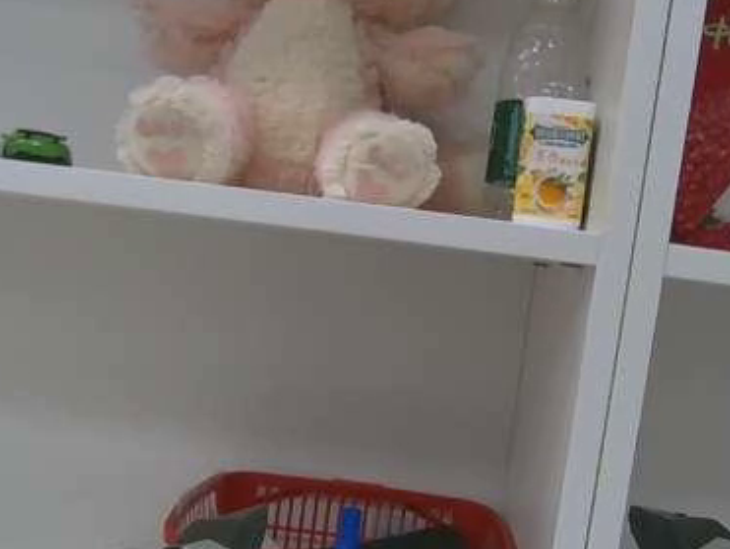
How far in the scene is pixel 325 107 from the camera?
542 millimetres

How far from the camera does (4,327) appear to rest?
0.706 meters

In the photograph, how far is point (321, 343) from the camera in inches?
26.97

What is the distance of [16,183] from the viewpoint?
0.455m

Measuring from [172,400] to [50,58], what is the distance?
1.026 feet

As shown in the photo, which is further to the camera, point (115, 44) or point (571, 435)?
point (115, 44)

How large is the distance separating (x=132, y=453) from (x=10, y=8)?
39.8 cm

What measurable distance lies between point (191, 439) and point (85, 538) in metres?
0.137

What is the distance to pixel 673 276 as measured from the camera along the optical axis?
430 millimetres

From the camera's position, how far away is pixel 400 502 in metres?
0.671

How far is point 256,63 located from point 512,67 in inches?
6.95

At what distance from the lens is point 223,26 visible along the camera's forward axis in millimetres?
584

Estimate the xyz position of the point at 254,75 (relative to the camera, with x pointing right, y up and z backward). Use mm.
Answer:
(-75, 136, -553)

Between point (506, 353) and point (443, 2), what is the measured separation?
0.291 m

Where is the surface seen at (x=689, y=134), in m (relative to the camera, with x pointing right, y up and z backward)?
(0.245, 0.105, -0.580)

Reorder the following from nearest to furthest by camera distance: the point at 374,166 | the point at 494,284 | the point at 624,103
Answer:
1. the point at 624,103
2. the point at 374,166
3. the point at 494,284

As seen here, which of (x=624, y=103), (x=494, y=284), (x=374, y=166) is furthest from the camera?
(x=494, y=284)

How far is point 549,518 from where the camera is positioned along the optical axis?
0.459 m

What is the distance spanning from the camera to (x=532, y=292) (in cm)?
67.0

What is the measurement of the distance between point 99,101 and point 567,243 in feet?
1.476

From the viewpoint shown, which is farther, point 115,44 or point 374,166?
point 115,44

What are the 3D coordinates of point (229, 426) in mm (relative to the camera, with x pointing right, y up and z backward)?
(-121, -136, -693)
